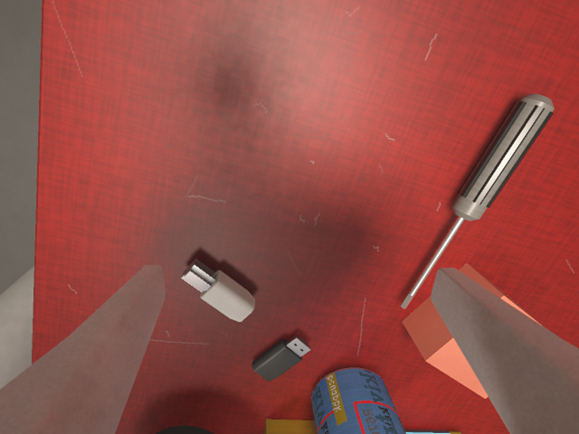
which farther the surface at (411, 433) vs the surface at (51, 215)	surface at (411, 433)
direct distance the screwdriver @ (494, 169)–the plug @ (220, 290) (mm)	152
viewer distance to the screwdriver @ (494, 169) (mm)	167
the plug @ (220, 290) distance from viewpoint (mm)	179
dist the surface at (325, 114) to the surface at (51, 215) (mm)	152
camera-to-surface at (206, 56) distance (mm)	146
